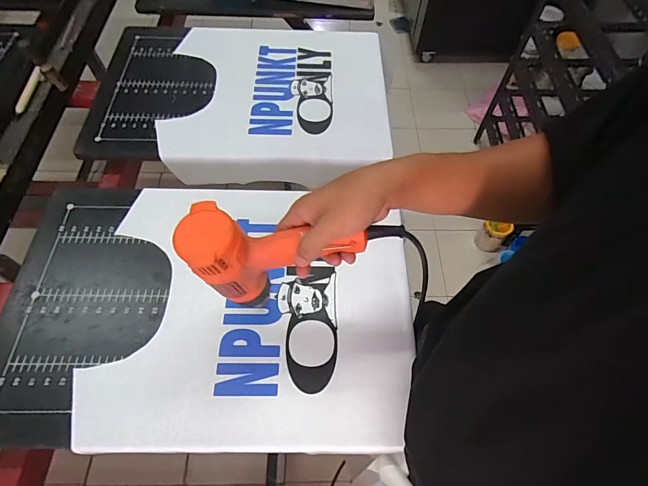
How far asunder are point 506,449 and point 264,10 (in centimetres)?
106.3

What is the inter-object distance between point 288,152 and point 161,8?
614mm

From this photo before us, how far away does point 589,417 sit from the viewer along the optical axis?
0.709 feet

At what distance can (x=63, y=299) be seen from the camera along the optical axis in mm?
566

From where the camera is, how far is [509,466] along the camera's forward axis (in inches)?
10.89

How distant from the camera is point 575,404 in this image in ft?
0.74

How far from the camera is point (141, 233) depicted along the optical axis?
62.6cm

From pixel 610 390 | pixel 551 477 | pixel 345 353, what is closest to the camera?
pixel 610 390

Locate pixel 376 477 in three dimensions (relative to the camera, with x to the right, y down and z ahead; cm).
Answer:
(7.5, 33.1, 53.8)

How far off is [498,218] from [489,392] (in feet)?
0.66

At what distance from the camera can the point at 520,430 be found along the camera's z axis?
0.27 meters

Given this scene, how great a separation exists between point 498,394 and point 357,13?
1.01m

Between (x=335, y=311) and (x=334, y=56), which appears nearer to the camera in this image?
(x=335, y=311)

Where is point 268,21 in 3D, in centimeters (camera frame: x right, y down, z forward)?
(-14.6, -58.0, 99.5)

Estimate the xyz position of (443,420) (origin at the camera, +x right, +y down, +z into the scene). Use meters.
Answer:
(0.106, 0.157, 0.337)

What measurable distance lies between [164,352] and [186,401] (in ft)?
0.25

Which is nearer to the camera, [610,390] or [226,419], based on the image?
[610,390]

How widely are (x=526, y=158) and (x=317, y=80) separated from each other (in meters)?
0.58

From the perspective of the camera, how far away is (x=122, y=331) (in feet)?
1.79

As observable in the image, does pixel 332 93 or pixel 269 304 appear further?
pixel 332 93

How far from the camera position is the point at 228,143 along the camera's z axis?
73.5cm

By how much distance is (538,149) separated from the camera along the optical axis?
37.5cm

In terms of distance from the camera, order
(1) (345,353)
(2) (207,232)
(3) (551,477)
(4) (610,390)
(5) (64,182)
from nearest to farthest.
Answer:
1. (4) (610,390)
2. (3) (551,477)
3. (2) (207,232)
4. (1) (345,353)
5. (5) (64,182)
